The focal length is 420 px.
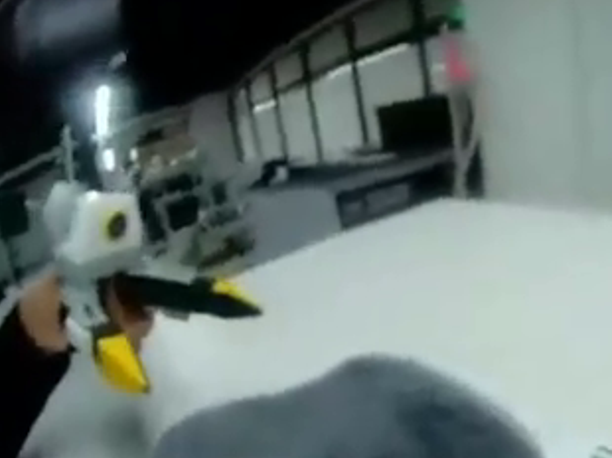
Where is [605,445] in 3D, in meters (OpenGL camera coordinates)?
(0.185, -0.134, -0.189)

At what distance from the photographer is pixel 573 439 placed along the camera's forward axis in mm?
205

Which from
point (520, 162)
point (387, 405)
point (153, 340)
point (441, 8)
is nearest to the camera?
point (387, 405)

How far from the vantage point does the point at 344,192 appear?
225.8 cm

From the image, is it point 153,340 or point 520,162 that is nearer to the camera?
point 153,340

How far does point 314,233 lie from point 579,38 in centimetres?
189.8

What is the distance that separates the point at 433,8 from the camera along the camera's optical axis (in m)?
3.35

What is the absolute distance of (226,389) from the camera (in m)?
0.40

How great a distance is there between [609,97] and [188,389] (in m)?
2.42

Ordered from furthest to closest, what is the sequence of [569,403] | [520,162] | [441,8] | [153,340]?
[441,8], [520,162], [153,340], [569,403]

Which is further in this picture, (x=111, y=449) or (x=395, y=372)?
(x=111, y=449)

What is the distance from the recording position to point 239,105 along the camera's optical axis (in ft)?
20.53

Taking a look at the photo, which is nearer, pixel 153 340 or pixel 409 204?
pixel 153 340

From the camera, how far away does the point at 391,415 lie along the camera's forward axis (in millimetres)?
193

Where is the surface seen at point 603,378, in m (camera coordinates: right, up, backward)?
(0.229, -0.111, -0.251)

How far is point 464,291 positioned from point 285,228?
7.082ft

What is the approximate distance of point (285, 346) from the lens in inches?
18.24

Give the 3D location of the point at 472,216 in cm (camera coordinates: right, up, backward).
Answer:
(34.4, 3.4, -83.1)

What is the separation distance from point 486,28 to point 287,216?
1.69 meters

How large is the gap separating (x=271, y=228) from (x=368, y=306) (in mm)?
2252

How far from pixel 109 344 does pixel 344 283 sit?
396 mm

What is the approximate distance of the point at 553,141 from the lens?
2.12 metres

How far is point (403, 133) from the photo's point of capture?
3621mm
